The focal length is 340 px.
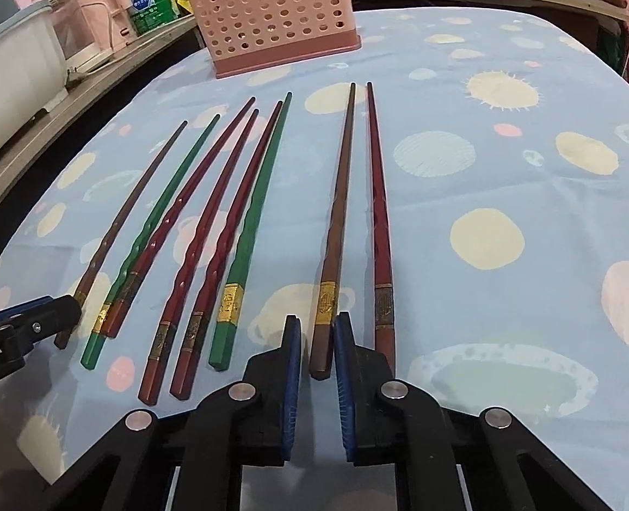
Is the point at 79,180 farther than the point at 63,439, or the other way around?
the point at 79,180

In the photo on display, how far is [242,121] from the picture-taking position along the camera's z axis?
267mm

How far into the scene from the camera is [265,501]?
0.305ft

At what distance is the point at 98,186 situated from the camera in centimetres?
27.2

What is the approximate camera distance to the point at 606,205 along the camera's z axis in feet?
0.418

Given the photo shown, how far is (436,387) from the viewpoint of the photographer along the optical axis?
106mm

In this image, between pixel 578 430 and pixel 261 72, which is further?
pixel 261 72

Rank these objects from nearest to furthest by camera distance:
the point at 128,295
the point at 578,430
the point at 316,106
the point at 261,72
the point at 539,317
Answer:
the point at 578,430 < the point at 539,317 < the point at 128,295 < the point at 316,106 < the point at 261,72

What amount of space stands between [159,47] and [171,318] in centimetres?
56.2

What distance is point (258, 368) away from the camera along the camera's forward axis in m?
0.091

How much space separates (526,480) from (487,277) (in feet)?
0.297

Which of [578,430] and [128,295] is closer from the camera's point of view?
[578,430]

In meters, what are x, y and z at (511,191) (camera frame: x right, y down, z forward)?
(0.102, -0.032, 0.150)

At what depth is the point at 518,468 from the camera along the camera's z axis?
49 millimetres

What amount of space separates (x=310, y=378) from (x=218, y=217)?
11.3 centimetres

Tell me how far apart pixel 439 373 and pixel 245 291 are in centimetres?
9.2

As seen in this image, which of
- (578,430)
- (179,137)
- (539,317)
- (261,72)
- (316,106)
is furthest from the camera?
(261,72)

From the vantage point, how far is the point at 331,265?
0.150 meters

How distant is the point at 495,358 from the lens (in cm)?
10.6

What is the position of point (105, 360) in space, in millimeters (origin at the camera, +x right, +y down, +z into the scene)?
(-109, 56, 146)

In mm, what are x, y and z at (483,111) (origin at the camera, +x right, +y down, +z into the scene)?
(118, -99, 199)

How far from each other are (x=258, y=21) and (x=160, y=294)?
318 millimetres

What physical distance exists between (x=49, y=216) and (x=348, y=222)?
0.314 meters
